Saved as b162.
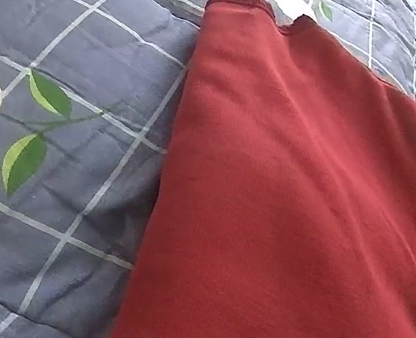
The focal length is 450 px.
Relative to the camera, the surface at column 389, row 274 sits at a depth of 22.0 centimeters.
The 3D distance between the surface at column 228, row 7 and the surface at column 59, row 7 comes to 10.2 centimeters.
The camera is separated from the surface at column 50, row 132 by 20.4 centimeters.
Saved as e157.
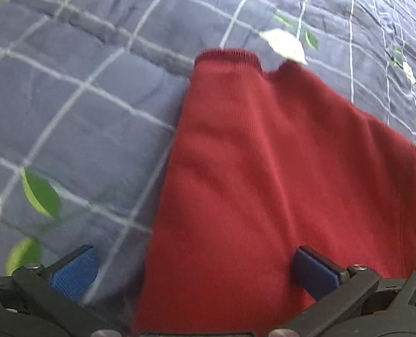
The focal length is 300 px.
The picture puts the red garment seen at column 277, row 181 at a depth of 15.2 centimeters.
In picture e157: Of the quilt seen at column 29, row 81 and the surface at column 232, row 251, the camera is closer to the surface at column 232, row 251.
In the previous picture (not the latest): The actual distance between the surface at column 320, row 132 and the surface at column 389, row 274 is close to 8.5 centimeters.
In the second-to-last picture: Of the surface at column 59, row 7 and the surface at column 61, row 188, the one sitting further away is the surface at column 59, row 7.
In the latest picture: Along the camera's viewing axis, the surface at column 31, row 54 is 16.7 centimeters out.
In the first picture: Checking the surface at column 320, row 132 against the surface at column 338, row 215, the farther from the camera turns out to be the surface at column 320, row 132.
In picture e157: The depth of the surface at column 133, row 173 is 16.8 centimeters.
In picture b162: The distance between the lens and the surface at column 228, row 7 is 27.3 centimeters.
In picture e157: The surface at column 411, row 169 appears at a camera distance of 18.5 centimeters.
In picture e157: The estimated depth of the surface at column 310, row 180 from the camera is 17.1 centimeters.
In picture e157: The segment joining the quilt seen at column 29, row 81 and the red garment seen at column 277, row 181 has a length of 16.0 centimeters.
